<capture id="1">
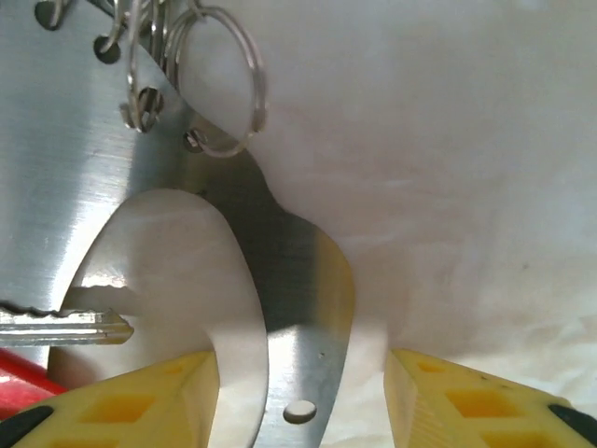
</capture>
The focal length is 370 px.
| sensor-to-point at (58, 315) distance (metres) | 0.083 |
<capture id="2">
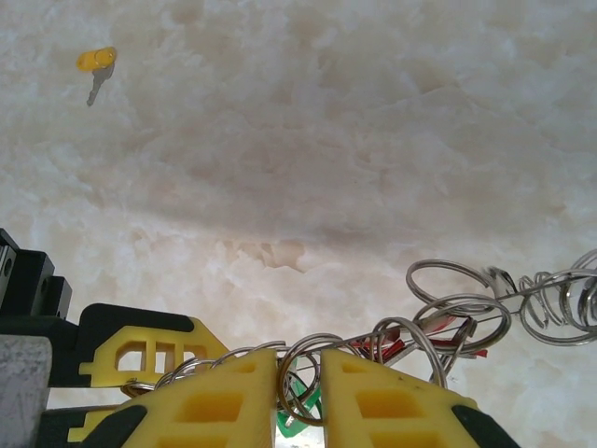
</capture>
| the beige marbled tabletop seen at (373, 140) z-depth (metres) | 0.319 |
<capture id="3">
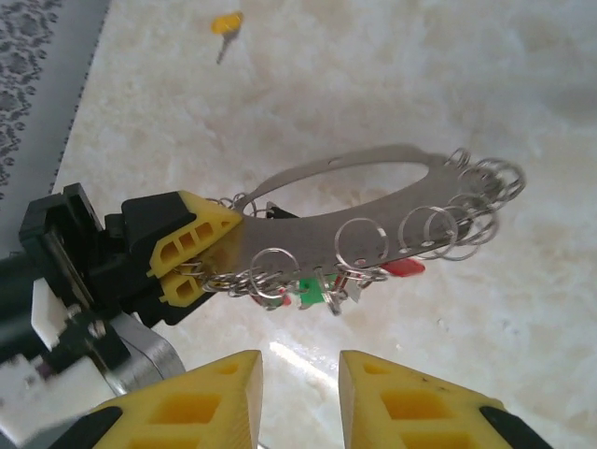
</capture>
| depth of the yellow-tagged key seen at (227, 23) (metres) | 0.460 |
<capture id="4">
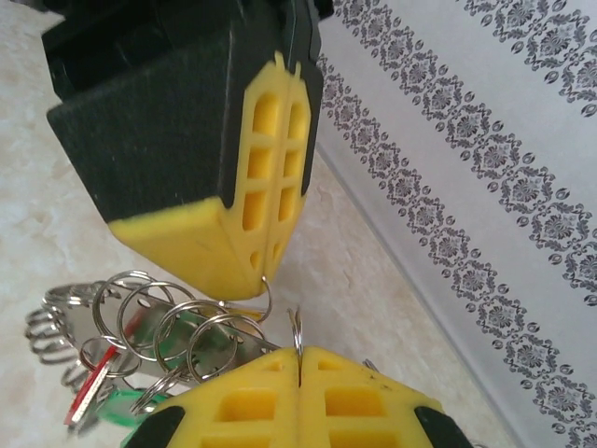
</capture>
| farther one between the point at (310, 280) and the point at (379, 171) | point at (379, 171) |
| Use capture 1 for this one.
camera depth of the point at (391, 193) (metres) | 0.077 |
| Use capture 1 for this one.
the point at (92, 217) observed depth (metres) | 0.075 |
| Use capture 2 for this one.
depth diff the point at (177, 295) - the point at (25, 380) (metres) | 0.235 |
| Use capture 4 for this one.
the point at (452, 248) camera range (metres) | 0.556 |
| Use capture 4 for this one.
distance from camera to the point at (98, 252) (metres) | 0.339 |
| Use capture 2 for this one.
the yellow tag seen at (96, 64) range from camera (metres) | 0.395 |
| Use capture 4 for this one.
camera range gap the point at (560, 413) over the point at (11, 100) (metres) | 0.080 |
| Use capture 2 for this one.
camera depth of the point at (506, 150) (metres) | 0.295 |
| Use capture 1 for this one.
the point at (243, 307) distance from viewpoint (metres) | 0.086 |
